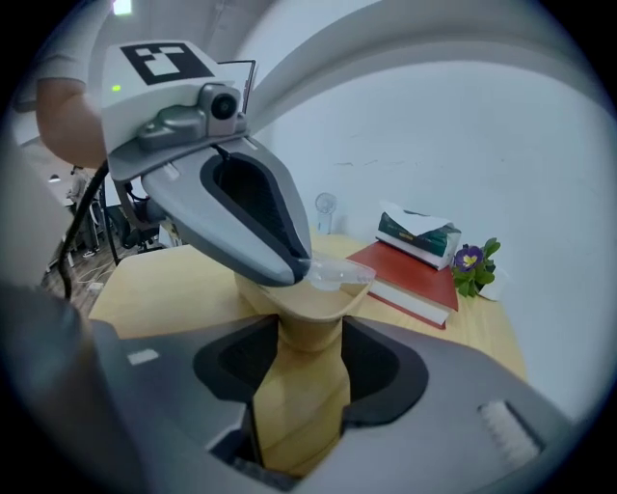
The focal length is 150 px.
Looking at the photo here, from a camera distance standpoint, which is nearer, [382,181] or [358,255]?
[358,255]

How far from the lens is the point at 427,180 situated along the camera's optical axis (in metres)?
0.292

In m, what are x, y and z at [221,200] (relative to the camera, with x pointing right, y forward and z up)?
(-0.055, 0.080, 0.028)

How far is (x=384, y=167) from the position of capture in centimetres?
36.8

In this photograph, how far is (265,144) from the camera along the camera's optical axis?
2.711 feet

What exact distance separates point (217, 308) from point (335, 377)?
143 millimetres

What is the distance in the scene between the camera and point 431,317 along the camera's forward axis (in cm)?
14.2

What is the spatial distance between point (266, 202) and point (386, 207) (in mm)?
289

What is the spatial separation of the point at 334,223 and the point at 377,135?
328 millimetres

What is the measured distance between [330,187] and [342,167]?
0.289 feet

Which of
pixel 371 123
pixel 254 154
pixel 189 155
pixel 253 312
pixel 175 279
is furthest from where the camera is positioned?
pixel 371 123

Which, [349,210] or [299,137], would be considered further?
[299,137]

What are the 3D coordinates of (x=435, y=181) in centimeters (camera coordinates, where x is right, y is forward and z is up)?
(31.0, 27.8, 15.6)

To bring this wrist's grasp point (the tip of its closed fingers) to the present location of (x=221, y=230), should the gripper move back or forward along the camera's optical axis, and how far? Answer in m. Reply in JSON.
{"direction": "back", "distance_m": 0.031}

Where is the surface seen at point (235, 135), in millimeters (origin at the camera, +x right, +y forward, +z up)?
(-65, 102, 96)

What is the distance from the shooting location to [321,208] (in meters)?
0.465

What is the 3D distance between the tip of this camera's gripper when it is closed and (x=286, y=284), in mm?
32

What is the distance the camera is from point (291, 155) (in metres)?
0.658

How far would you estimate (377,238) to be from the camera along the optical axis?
33.1 centimetres

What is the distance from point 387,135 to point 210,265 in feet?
1.785

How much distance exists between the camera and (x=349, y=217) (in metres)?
0.486

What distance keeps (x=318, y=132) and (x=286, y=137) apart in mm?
240

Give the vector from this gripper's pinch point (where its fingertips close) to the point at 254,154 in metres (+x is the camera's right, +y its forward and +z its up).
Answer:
(-0.039, 0.000, 0.129)

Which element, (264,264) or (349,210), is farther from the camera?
(349,210)

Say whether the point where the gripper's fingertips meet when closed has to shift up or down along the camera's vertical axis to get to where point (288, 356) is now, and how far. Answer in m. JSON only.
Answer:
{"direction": "down", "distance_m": 0.044}

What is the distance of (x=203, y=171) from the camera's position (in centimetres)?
7.9

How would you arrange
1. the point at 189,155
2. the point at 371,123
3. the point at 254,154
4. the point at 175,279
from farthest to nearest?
the point at 371,123
the point at 175,279
the point at 254,154
the point at 189,155
